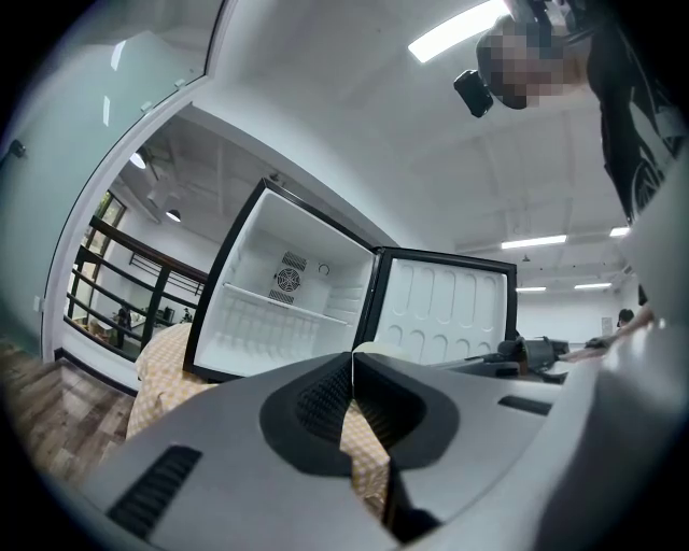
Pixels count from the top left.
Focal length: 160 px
**How far does the spot at pixel (218, 347) lie from the point of view of this shot?**
35.0 centimetres

**Is the distance from the camera to the spot at pixel (297, 144) greater than the distance to the spot at pixel (450, 297)? Reply YES or NO.**
YES

**Say the depth of the spot at pixel (490, 305).**
34.9 centimetres

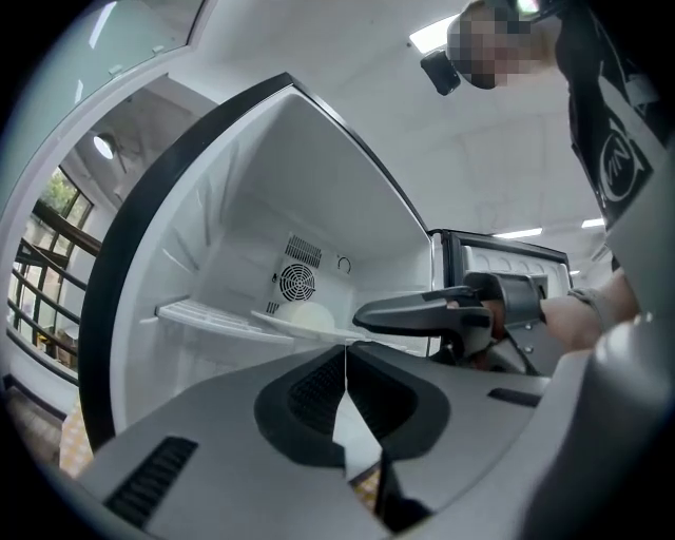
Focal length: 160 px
**How far does the spot at pixel (248, 278) lie from the point of view of this shot?**
26.0 centimetres

**Is the distance from the camera to the spot at pixel (278, 244) greater than the distance to the spot at pixel (373, 255)? Reply YES or NO.**
NO

**Say the depth of the spot at pixel (216, 189).**
10.5 centimetres

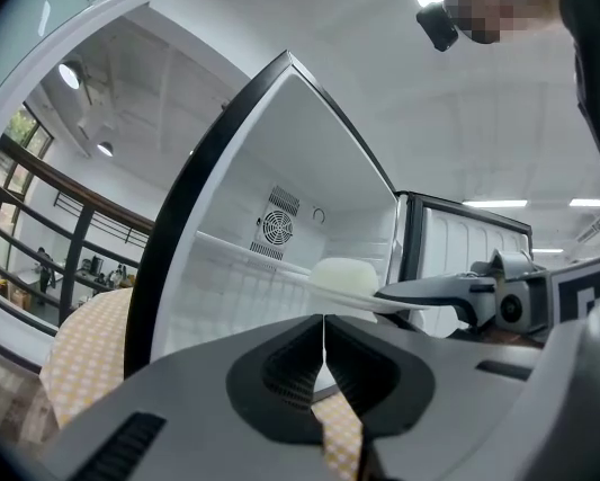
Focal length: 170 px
**How far does the spot at pixel (336, 310) lie from the point of view of this shot?**
41.0 centimetres

**Is the distance from the camera to the spot at pixel (437, 235) greater than the distance to the spot at pixel (352, 216)? Reply YES or NO.**
NO

**Say the depth of the spot at pixel (257, 144).**
32.7 centimetres

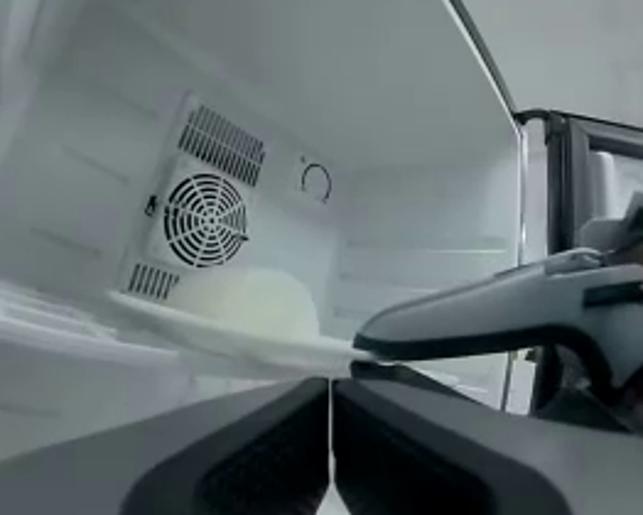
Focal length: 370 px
**How far does the spot at pixel (40, 160) lie from the point of view of this shot?**
21.2 centimetres

**Is the distance from the camera to the spot at pixel (35, 6) greater than the distance to the spot at pixel (258, 126)? Reply YES or NO.**
NO

**Say the depth of the spot at pixel (330, 329).**
41.3 centimetres

